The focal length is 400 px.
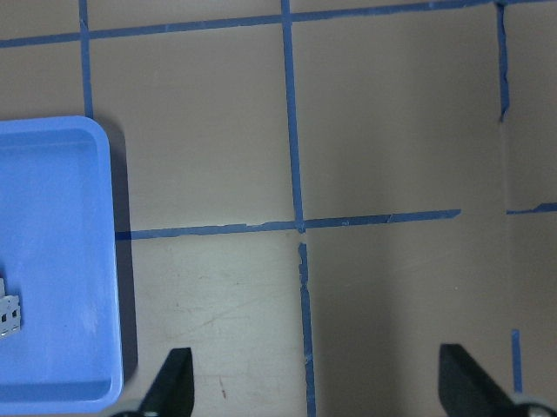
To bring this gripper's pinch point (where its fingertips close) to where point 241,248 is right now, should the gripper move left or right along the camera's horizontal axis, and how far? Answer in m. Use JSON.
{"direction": "left", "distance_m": 0.059}

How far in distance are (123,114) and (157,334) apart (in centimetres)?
26.6

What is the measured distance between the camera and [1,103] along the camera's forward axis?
48.3 centimetres

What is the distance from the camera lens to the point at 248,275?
1.564 feet

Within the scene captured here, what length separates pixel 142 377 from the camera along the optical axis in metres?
0.48

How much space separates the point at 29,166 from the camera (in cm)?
48.3

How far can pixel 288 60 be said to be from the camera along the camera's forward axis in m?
0.47

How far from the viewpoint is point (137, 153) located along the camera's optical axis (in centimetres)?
47.9

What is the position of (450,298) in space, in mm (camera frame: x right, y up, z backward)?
(197, -103, -469)

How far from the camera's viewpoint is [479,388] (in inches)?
4.50

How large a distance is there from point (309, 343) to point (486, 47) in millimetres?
400

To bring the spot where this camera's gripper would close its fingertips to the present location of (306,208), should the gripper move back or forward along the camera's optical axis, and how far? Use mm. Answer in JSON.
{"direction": "forward", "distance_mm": 313}

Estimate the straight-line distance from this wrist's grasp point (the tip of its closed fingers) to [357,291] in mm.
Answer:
324

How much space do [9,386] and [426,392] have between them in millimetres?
500

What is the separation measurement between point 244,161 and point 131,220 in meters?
0.15

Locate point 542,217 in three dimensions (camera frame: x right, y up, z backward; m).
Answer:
(0.301, -0.009, -0.464)

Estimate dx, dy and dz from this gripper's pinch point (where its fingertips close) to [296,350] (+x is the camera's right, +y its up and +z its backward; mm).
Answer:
(6, -109, -316)

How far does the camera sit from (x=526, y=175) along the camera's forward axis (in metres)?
0.46

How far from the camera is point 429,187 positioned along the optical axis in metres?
0.47

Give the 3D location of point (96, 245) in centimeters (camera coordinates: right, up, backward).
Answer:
(-22.0, -4.2, -48.1)

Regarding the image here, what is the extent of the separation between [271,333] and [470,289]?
0.24 meters

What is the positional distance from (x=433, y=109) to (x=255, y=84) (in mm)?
209
